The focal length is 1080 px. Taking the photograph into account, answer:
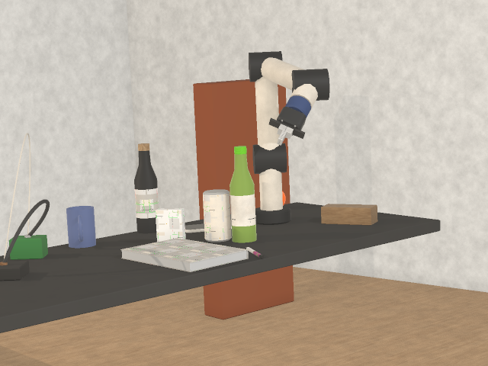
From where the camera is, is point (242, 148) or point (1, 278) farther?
point (242, 148)

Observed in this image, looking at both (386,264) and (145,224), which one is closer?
(145,224)

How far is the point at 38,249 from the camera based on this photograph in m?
2.516

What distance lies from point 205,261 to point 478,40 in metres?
2.892

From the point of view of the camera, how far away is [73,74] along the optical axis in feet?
19.811

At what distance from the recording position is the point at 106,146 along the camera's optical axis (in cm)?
625.3

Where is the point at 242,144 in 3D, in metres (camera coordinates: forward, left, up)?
(4.713, 0.008, 0.169)

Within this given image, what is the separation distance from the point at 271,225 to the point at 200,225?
0.187 metres

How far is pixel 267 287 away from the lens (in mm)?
4872

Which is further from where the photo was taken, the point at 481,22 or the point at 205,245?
the point at 481,22

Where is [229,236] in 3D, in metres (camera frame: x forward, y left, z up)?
(2.641, 0.036, -0.132)

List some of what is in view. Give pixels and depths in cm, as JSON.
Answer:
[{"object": "bottle", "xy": [242, 200], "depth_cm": 259.5}, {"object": "box", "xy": [170, 223], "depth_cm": 259.6}]

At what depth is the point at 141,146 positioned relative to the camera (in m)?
2.780

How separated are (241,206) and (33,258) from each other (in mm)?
508

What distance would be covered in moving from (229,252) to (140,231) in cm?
46.9

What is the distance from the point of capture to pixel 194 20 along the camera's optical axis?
597.7 cm

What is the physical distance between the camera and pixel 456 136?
500.0cm

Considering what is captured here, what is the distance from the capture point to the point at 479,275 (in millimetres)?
5016
